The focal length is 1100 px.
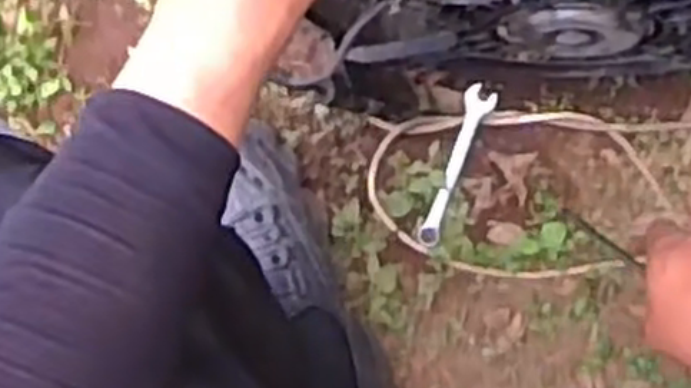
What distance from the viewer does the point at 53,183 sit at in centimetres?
44.2

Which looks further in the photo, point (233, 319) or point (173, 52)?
point (233, 319)

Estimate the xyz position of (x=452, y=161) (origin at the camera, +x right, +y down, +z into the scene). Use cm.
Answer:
(8.9, -2.7, 90.9)

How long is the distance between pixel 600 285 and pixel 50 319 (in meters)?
0.566

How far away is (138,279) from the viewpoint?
42.3cm

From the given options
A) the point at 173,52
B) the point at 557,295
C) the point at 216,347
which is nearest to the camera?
the point at 173,52

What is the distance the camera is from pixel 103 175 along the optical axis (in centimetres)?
43.9

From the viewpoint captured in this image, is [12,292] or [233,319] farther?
[233,319]

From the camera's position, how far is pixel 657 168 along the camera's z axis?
35.04 inches

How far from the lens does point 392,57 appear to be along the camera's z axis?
789mm

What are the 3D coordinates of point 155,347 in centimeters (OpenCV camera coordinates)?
(-7.5, 6.1, 43.3)

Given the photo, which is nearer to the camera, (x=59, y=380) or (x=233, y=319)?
(x=59, y=380)

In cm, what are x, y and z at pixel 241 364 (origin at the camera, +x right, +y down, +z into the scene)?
(-5.3, 8.7, 56.0)

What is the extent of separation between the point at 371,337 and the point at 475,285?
97mm

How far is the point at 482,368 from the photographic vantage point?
0.895m

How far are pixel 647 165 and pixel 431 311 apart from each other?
0.214 metres

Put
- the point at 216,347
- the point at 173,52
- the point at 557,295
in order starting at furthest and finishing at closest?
the point at 557,295, the point at 216,347, the point at 173,52

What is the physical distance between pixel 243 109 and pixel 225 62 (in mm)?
22

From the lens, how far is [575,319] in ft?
2.898

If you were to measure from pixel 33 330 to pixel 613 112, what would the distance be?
0.607 m

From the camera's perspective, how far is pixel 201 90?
45.0 centimetres

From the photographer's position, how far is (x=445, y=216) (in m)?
0.906

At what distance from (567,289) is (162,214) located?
1.709 feet
